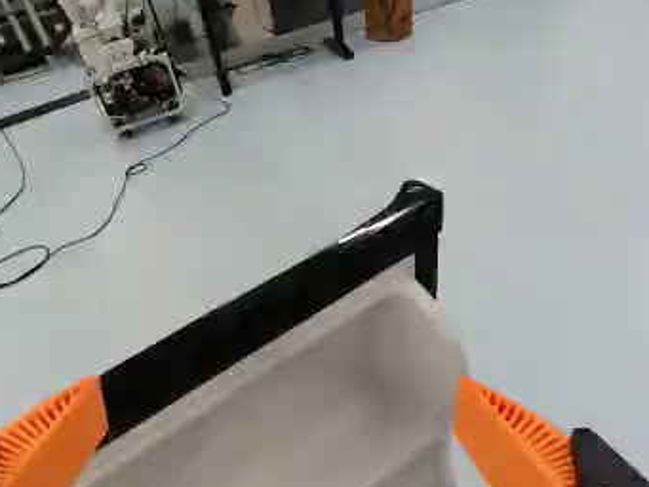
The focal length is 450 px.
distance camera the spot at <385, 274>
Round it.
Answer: approx. 34 cm
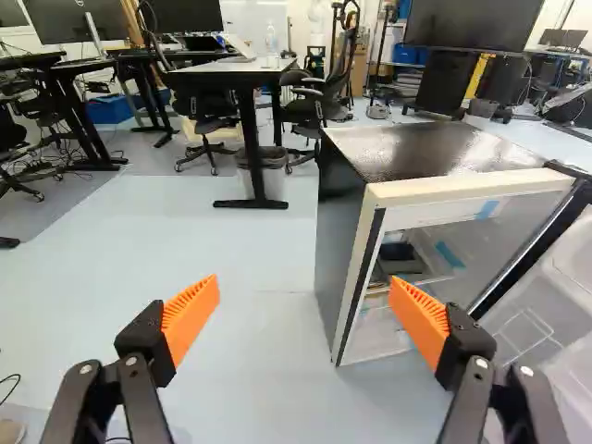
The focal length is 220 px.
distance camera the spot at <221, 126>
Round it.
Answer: approx. 191 cm
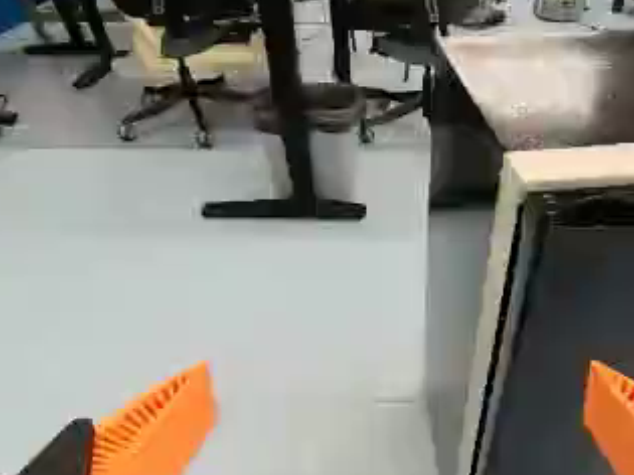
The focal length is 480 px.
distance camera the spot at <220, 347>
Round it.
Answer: approx. 129 cm
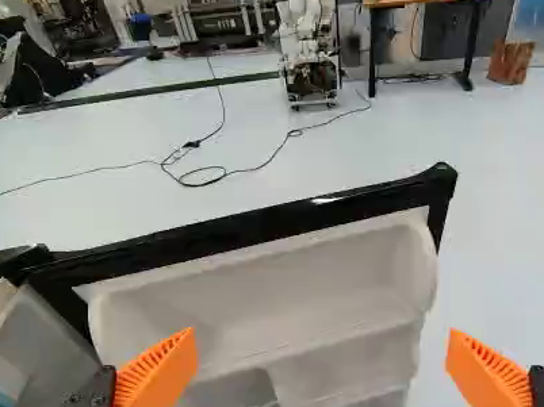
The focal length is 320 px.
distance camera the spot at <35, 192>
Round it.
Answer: approx. 255 cm
